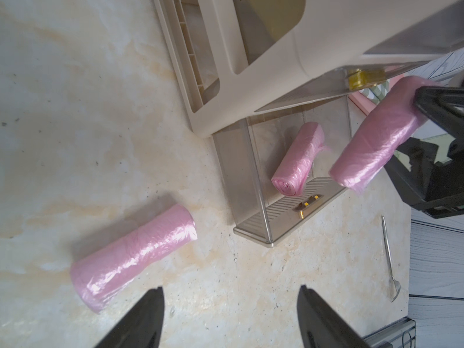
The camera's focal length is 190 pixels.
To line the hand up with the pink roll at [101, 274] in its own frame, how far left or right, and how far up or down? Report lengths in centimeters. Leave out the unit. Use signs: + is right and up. (-9.3, -3.4)
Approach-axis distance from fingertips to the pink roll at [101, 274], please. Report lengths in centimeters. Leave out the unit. 3.9
